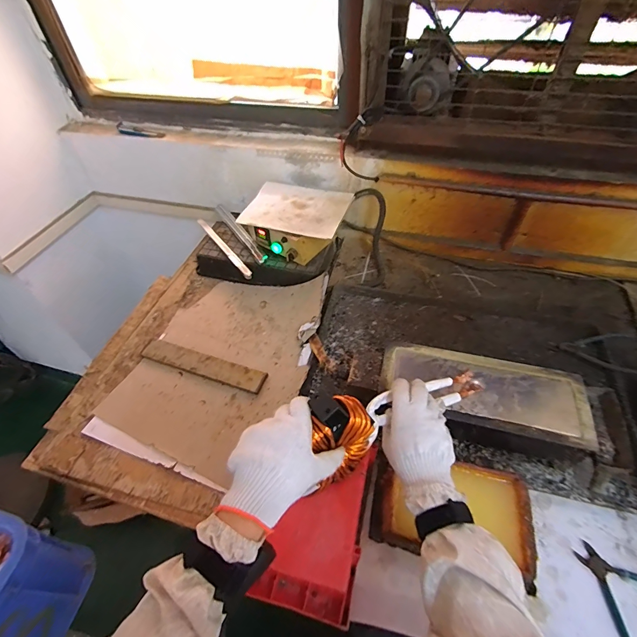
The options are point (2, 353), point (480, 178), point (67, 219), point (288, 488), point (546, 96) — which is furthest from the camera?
point (2, 353)

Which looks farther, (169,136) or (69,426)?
(169,136)

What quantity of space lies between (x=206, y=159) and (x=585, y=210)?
1041mm

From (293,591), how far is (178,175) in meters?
1.164

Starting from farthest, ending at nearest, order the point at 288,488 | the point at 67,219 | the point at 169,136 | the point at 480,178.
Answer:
1. the point at 67,219
2. the point at 169,136
3. the point at 480,178
4. the point at 288,488

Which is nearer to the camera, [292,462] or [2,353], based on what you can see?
[292,462]

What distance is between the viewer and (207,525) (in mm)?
331

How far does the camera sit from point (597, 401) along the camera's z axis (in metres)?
0.607

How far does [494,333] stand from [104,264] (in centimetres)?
159.3

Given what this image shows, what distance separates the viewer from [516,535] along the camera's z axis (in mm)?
484

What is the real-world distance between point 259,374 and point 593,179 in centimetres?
86.3

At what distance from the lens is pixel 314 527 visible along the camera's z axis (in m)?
0.448

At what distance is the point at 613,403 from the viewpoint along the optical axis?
579mm

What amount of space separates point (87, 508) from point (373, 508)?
4.062ft

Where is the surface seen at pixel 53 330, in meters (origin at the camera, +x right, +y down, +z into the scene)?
(-1.205, 0.053, 1.591)

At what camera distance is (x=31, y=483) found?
1502 millimetres

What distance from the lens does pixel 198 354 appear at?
0.810 meters

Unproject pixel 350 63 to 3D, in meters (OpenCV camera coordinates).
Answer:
(0.075, -0.596, 0.818)

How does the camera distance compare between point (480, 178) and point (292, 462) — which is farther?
point (480, 178)

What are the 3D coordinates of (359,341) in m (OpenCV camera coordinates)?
(0.094, 0.053, 0.797)

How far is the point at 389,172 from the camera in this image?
91.0 centimetres

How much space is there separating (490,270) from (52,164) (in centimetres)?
139.7

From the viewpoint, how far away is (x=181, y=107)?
1.020 meters
